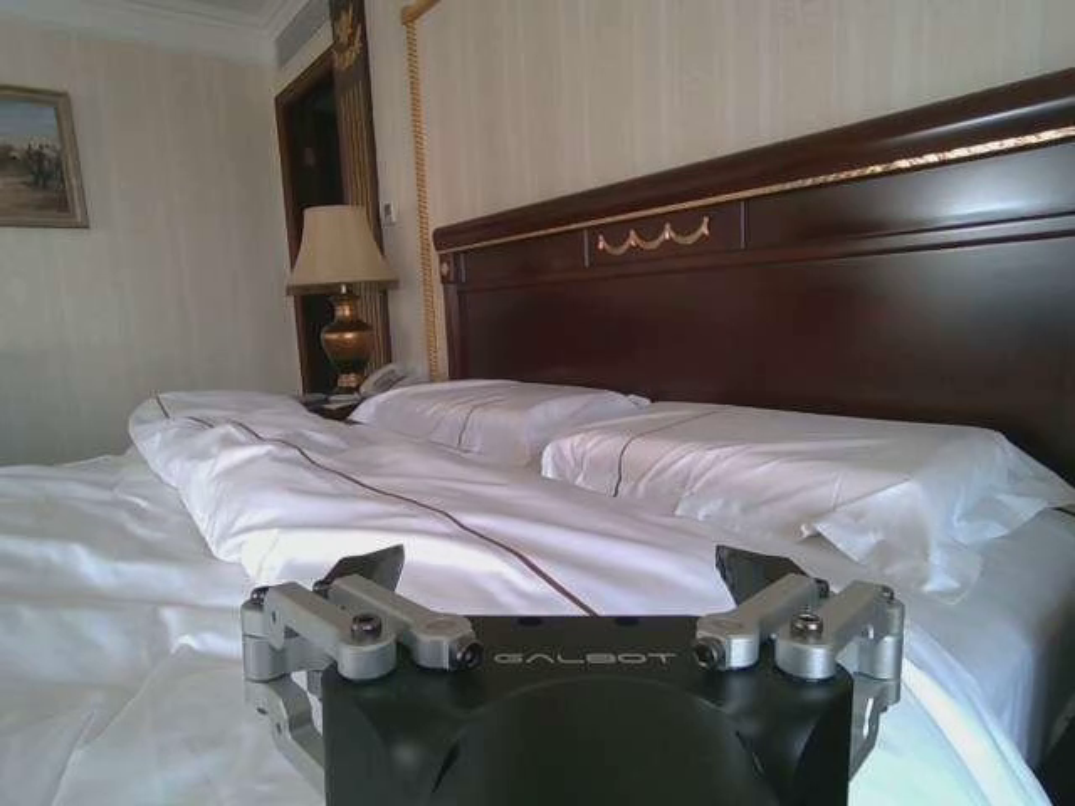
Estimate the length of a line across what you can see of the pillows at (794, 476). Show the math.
Physical span ~ 66.8 cm
Endpoints: (577, 430), (1021, 525)
Apparent span = sqrt((1021 - 577)**2 + (525 - 430)**2) = 454 px
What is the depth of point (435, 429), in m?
1.693
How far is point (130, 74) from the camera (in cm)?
316.9
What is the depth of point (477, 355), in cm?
223.1
